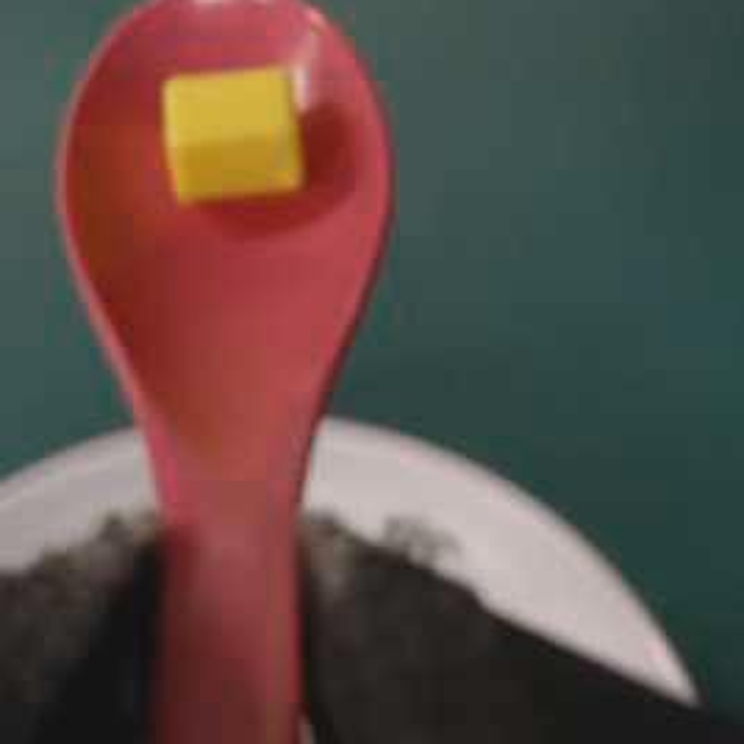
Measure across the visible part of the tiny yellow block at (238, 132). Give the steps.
Physical span ≈ 1.3 cm
Edges: (168, 141), (297, 126)
Span in pixels = √((297 − 168)² + (141 − 126)²) = 130 px
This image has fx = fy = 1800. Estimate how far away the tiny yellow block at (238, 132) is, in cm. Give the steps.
Depth = focal length × physical span / span in pixels = 1800 × 1.3 / 130 = 18.0 cm
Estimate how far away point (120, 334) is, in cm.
17.3
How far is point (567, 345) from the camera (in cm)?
38.7
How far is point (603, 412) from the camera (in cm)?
37.9
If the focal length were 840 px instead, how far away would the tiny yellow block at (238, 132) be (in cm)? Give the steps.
Depth = focal length × physical span / span in pixels = 840 × 1.3 / 130 = 8.4 cm
